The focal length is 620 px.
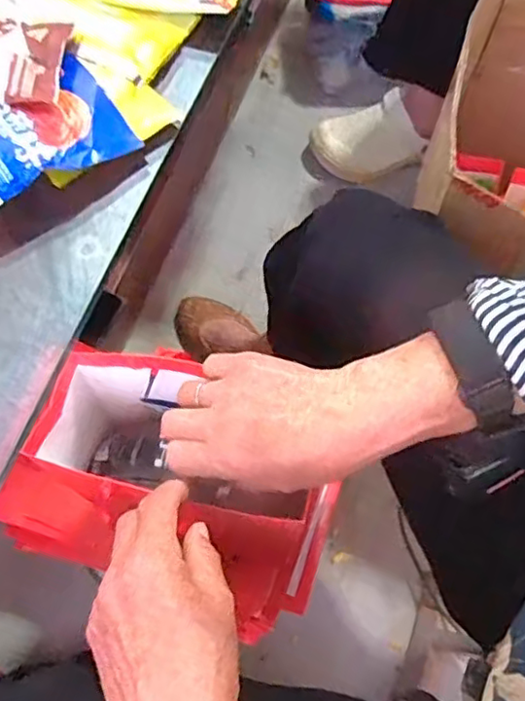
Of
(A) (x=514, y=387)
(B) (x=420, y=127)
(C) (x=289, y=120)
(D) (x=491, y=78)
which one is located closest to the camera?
(A) (x=514, y=387)

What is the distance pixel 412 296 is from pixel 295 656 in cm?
51.8

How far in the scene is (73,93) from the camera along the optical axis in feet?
1.503

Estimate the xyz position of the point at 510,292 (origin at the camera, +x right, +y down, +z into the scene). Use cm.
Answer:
(13.4, -3.0, 34.0)

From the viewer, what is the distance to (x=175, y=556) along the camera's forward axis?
1.026 feet

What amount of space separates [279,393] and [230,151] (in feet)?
2.594

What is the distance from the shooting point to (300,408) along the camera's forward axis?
355 millimetres

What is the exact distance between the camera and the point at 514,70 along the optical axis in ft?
2.573

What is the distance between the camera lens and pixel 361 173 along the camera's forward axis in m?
1.029

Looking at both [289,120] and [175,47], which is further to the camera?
[289,120]

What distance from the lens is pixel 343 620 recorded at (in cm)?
75.8

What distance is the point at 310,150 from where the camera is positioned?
1042mm

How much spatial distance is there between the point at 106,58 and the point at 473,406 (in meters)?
0.355

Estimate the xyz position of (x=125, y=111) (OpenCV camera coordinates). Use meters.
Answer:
(-0.096, -0.166, 0.456)

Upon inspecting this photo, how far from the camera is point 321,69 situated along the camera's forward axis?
109.6 cm

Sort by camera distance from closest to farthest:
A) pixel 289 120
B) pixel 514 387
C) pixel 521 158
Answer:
pixel 514 387, pixel 521 158, pixel 289 120

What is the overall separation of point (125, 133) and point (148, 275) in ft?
1.580

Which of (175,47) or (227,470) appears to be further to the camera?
(175,47)

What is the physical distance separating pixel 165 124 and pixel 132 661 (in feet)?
1.196

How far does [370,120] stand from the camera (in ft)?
3.291

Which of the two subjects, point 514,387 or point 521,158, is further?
point 521,158

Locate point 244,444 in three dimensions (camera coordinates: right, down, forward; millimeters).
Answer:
(-10, 55, 351)

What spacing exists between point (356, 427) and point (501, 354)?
0.085 metres
